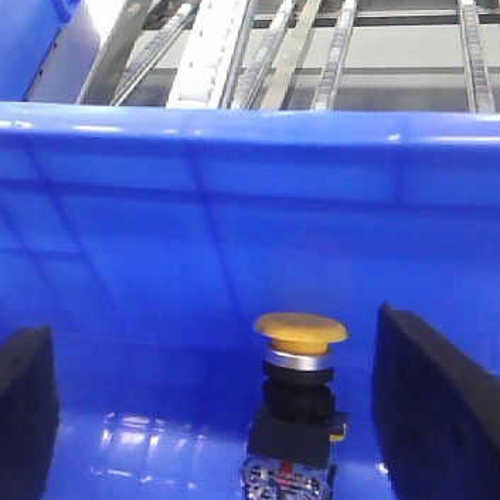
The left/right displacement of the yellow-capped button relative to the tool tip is 3.4 centimetres right.
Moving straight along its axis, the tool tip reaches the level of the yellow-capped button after 13.1 centimetres.
